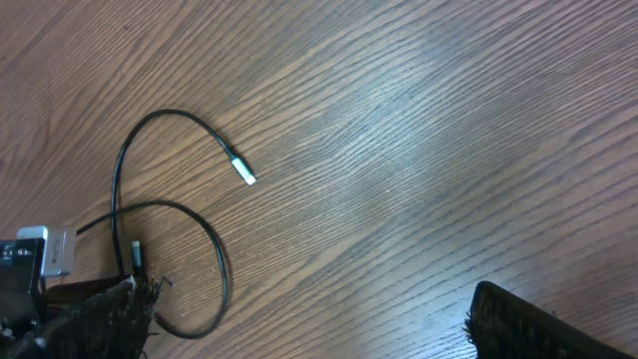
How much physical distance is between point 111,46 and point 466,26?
358 millimetres

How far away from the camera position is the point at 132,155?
13.98 inches

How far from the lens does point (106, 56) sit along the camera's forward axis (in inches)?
13.99

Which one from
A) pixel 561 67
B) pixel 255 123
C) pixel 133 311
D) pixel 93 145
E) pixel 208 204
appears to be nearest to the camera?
pixel 133 311

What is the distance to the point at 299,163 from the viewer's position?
29.9cm

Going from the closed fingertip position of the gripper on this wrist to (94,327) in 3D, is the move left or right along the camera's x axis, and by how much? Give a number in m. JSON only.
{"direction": "left", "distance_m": 0.047}

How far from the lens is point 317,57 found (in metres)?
0.29

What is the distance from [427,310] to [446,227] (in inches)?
2.92

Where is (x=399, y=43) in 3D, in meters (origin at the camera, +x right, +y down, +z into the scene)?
(0.068, -0.111, 0.266)

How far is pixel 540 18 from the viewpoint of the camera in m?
0.24

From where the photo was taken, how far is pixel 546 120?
0.786 ft

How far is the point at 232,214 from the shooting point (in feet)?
1.06

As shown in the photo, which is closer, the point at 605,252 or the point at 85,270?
the point at 605,252

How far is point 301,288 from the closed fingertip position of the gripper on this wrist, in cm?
22.5

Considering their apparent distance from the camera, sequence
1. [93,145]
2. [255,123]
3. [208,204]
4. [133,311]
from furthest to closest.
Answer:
1. [93,145]
2. [208,204]
3. [255,123]
4. [133,311]

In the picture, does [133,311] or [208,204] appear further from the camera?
[208,204]

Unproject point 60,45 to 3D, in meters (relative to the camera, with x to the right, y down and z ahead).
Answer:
(-0.299, -0.154, 0.374)

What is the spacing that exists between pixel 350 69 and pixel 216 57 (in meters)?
0.13

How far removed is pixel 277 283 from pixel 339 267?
0.215ft

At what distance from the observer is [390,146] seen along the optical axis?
27.4cm

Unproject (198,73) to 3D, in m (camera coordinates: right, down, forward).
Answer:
(-0.117, -0.104, 0.322)

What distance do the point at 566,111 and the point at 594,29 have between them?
0.190ft

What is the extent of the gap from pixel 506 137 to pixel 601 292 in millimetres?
134

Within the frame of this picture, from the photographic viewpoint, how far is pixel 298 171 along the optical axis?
0.984 feet

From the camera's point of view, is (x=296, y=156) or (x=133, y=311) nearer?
(x=133, y=311)

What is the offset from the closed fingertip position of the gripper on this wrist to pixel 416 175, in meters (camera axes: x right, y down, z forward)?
(0.083, -0.037, 0.175)

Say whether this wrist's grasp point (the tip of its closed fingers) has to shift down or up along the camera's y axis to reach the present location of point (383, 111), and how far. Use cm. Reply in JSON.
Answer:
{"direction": "up", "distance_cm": 9.1}
